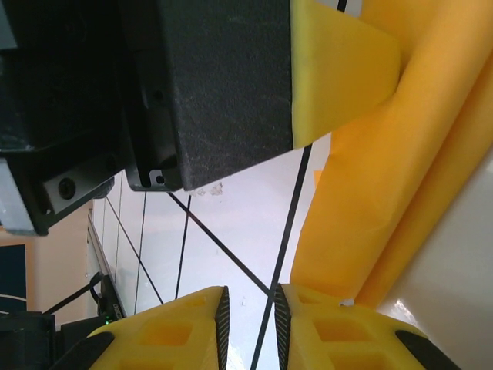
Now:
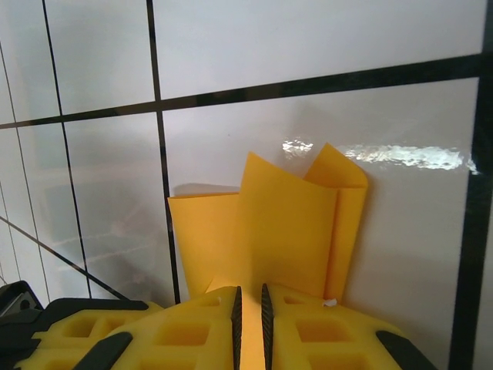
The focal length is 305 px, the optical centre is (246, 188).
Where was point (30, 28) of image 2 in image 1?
out of view
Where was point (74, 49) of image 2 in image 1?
out of view
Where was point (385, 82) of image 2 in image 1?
out of view
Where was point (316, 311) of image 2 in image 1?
on the gripper
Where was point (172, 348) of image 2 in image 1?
on the gripper
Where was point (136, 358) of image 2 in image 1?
on the gripper
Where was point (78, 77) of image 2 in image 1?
out of view
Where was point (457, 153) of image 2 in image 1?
out of view
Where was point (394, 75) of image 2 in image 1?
out of view
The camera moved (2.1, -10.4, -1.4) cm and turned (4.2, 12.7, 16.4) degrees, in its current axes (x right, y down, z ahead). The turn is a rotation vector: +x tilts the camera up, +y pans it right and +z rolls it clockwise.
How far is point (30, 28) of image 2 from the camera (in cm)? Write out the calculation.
In image 1: out of view, so can't triangulate
Depth ≈ 18.5 cm
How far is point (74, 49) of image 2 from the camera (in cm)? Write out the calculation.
In image 1: out of view, so can't triangulate
Depth ≈ 15.3 cm
